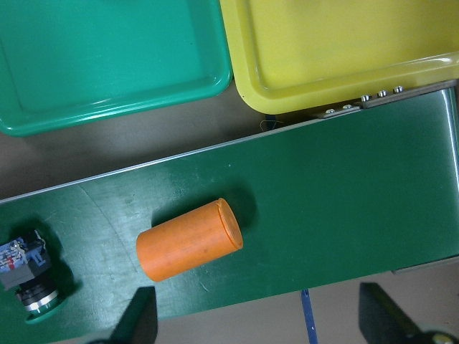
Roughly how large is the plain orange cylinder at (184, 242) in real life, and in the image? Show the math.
Actual size ≈ 8.6 cm
Endpoints: (140, 262), (236, 220)
Size in the image = √((236 − 140)² + (262 − 220)²) = 105 px
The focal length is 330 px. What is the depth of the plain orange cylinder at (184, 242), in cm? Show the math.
Distance = focal length × actual size / size in the image = 330 × 8.6 / 105 = 27.0 cm
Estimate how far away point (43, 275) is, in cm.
31.1
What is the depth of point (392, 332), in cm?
11.4
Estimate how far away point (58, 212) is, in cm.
30.6
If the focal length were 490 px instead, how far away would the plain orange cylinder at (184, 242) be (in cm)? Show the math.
Distance = focal length × actual size / size in the image = 490 × 8.6 / 105 = 40.1 cm
